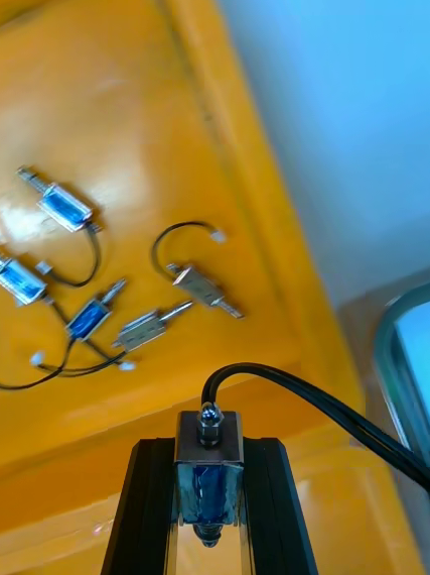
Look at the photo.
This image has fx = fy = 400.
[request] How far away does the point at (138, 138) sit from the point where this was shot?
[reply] 23.9 centimetres from the camera.
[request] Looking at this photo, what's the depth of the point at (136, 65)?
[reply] Depth: 22.7 centimetres.
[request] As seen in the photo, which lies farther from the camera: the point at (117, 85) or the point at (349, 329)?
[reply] Farther: the point at (349, 329)
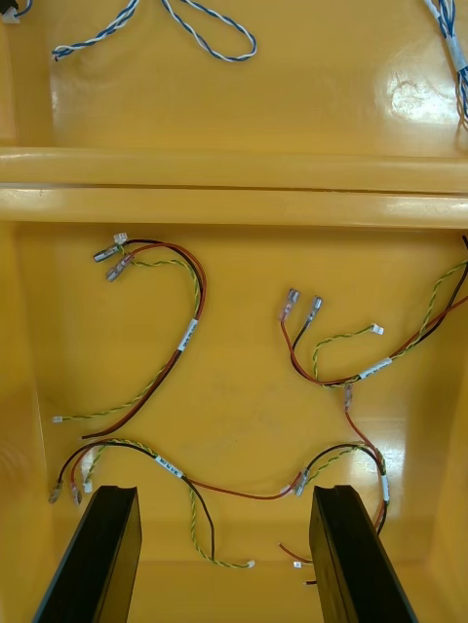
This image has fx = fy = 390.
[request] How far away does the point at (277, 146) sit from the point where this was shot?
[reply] 22.6 centimetres from the camera.
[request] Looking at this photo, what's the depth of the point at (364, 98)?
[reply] Depth: 22.0 centimetres.
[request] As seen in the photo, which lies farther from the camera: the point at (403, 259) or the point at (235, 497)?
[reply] Farther: the point at (235, 497)
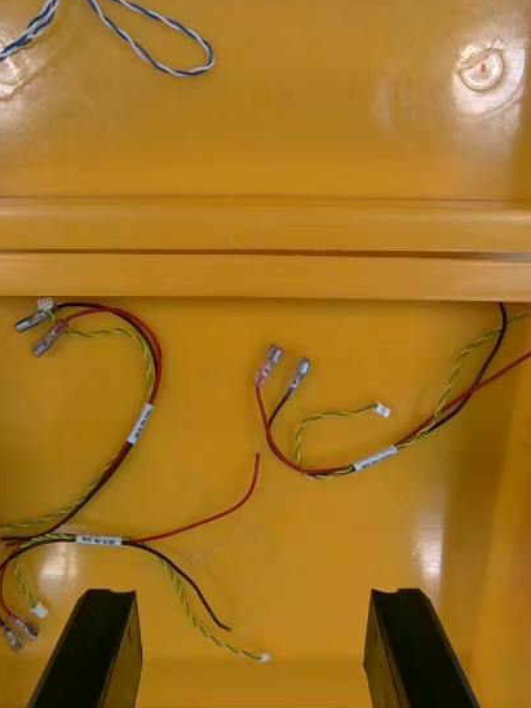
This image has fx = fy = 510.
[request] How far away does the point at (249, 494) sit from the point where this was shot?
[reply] 27.5 centimetres from the camera.
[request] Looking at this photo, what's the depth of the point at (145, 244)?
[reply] Depth: 17.7 centimetres.
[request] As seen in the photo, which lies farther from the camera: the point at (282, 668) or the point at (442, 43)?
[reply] Farther: the point at (282, 668)
